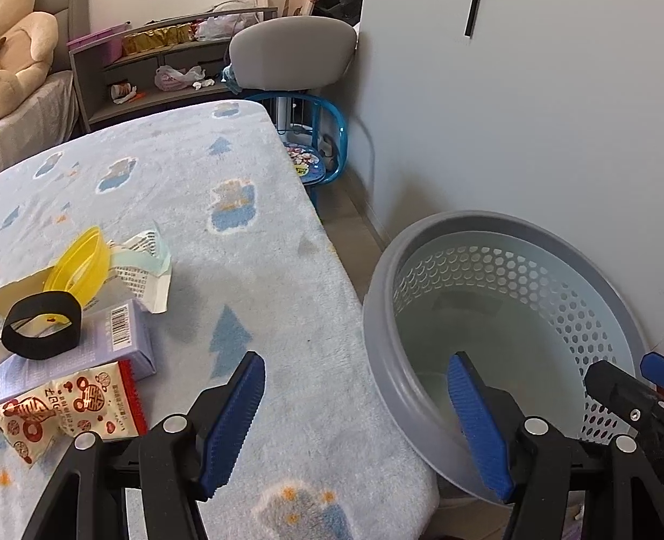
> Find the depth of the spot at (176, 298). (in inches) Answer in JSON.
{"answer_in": 9.2}
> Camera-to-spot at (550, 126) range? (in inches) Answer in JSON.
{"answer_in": 13.3}
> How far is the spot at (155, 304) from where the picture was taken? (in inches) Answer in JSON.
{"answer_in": 7.5}
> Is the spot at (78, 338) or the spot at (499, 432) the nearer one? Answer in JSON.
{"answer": "spot at (499, 432)"}
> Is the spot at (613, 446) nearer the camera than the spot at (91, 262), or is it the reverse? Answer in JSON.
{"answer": "spot at (613, 446)"}
